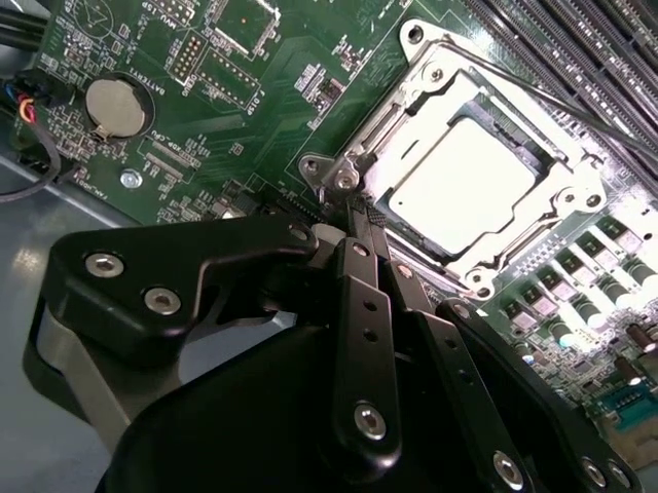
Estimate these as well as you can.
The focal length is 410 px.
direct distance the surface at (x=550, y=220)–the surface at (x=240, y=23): 0.132m
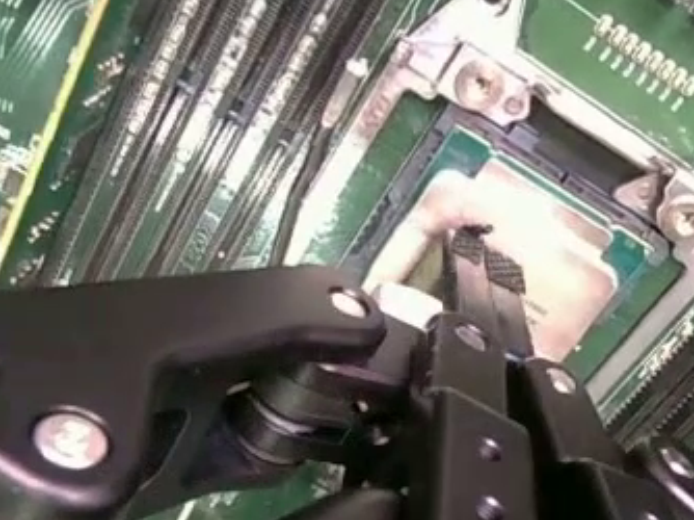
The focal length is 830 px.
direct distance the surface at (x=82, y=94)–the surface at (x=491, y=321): 0.075m
